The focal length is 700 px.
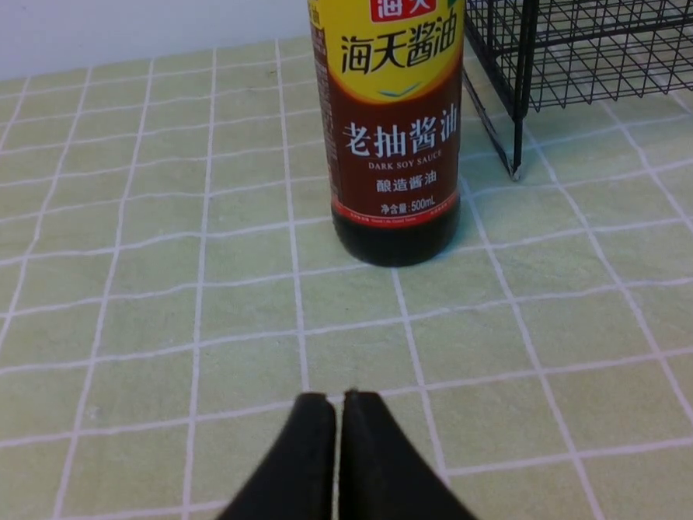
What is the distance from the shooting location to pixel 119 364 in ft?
1.021

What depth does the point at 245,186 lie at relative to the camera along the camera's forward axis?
1.333ft

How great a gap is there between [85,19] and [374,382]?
0.389m

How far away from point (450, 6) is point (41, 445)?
236mm

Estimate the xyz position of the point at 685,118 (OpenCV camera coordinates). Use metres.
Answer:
(0.194, -0.081, 0.412)

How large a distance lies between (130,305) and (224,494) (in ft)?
0.393

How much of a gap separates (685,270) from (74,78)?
1.453ft

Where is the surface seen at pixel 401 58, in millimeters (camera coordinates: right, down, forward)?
(21, -76, 268)

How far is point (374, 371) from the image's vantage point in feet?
0.972

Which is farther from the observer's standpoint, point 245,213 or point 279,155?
point 279,155

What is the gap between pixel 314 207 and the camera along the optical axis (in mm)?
385

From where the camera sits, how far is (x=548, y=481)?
252 mm

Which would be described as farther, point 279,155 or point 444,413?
point 279,155

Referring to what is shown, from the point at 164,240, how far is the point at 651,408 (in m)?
0.247

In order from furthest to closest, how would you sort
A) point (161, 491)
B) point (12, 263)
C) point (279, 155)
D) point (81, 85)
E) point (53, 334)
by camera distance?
point (81, 85)
point (279, 155)
point (12, 263)
point (53, 334)
point (161, 491)

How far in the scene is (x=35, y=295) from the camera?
351 mm

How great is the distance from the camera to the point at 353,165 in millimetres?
308

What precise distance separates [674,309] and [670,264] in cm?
2.9

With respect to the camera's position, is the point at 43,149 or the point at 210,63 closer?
the point at 43,149

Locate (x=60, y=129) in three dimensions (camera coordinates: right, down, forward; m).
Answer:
(-0.197, -0.090, 0.479)

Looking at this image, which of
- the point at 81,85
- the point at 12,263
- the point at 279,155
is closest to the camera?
the point at 12,263

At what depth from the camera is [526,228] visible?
0.355m

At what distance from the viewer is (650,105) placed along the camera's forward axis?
425mm
